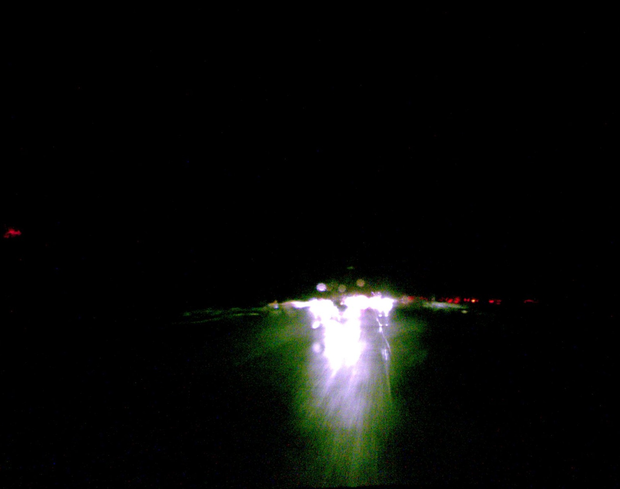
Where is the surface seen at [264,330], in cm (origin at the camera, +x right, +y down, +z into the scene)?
(-253, 474, 2107)

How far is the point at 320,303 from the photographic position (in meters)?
68.7

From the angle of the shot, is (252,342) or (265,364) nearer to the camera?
(265,364)

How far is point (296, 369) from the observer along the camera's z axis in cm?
897

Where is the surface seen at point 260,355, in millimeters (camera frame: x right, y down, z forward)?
(-1534, 3393, 11622)

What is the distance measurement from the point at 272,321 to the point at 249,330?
7.31 m

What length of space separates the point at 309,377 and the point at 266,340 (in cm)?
797

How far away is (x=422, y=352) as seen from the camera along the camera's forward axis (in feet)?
34.0

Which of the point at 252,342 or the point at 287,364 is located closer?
the point at 287,364

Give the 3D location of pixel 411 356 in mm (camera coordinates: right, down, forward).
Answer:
(2701, 3039, 9682)

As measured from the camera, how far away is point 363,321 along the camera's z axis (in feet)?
82.8

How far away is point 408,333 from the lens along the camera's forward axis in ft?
51.5

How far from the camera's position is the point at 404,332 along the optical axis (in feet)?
52.0

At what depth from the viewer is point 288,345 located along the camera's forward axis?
14.0 meters

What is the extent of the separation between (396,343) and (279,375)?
5.74 m

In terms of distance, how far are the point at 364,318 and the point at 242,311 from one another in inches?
991

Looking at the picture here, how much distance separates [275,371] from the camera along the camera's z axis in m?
8.78

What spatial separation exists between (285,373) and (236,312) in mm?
39168

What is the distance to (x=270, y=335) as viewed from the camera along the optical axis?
1800 centimetres

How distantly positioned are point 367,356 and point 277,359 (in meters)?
2.53
